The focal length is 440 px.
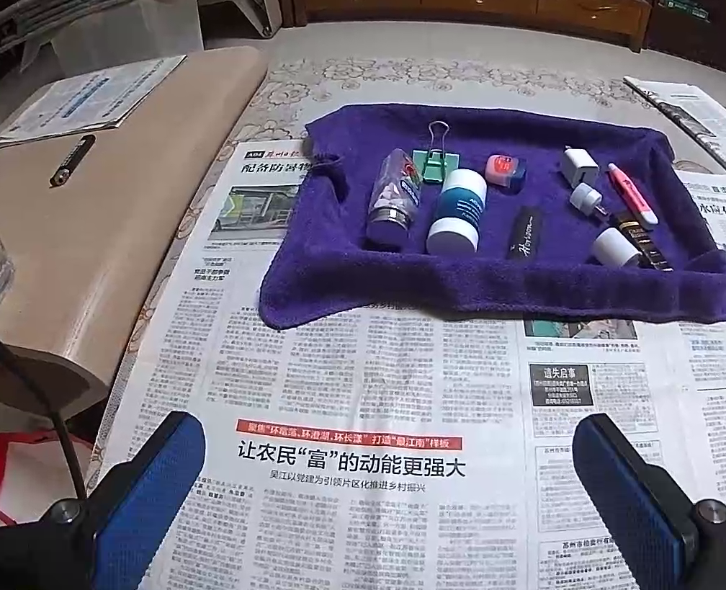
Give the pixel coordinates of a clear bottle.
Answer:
(395, 201)

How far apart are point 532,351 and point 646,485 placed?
0.689ft

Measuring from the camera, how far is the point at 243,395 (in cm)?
26.7

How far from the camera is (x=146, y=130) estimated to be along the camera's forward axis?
1.319 ft

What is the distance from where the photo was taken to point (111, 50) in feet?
3.868

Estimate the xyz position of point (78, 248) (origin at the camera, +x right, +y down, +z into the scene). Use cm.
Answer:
(-22.8, -3.6, 30.0)

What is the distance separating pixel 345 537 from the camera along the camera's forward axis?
0.211m

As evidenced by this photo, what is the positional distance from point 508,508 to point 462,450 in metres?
0.044

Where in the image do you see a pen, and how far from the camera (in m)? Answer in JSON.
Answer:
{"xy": [73, 159], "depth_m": 0.367}

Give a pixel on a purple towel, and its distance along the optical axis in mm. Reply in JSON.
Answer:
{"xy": [469, 287], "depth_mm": 279}

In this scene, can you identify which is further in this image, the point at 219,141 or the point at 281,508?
the point at 219,141

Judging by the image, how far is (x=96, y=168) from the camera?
0.365m

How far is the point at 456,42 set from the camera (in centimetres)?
164.1

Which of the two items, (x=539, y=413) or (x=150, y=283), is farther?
(x=150, y=283)

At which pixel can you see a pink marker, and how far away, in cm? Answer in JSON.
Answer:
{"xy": [631, 195], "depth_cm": 34.3}

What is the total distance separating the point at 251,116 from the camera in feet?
1.593

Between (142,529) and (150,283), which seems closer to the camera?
(142,529)

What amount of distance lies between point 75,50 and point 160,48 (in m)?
0.375

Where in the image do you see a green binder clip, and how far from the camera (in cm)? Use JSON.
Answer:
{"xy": [440, 161], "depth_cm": 37.0}

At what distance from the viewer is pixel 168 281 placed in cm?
33.0

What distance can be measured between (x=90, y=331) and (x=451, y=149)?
352 mm

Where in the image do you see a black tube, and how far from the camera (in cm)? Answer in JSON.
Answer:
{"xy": [526, 231], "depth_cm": 31.8}

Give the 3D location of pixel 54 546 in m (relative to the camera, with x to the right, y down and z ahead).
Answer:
(-0.056, 0.045, 0.055)
